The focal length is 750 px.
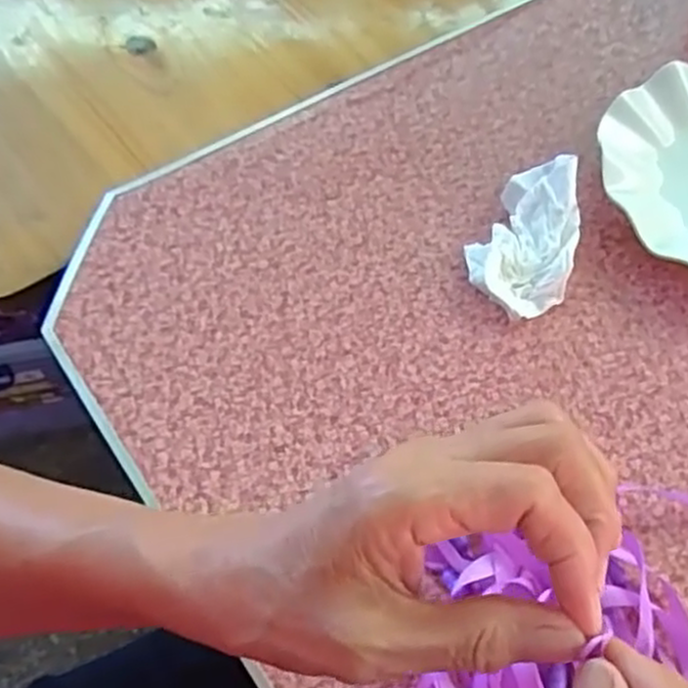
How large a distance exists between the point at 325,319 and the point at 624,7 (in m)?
0.331

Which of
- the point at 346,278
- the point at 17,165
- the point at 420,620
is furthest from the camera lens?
the point at 17,165

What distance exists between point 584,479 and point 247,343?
24.3cm

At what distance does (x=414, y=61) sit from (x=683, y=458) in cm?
32.2

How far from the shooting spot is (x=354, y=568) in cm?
22.4

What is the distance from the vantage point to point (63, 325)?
448 millimetres

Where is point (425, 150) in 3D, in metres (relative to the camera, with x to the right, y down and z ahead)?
(0.055, -0.123, 0.487)

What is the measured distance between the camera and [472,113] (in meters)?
0.494

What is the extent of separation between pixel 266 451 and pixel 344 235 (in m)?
0.142

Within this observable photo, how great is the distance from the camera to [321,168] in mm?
487

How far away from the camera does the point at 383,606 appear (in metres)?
0.223

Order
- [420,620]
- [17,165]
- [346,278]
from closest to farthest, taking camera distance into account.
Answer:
1. [420,620]
2. [346,278]
3. [17,165]

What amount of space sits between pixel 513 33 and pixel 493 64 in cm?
3.4

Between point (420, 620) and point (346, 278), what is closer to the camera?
point (420, 620)

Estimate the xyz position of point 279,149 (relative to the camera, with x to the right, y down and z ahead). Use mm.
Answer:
(-36, -122, 500)

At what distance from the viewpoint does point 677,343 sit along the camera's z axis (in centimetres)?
39.5

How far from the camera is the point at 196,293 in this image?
45.1 centimetres

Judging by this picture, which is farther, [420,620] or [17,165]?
[17,165]

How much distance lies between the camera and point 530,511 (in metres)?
0.210

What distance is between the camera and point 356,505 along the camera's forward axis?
0.224 metres

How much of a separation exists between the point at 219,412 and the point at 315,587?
0.191 metres

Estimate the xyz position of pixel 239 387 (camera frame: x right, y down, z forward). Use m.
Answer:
(-0.051, 0.024, 0.416)
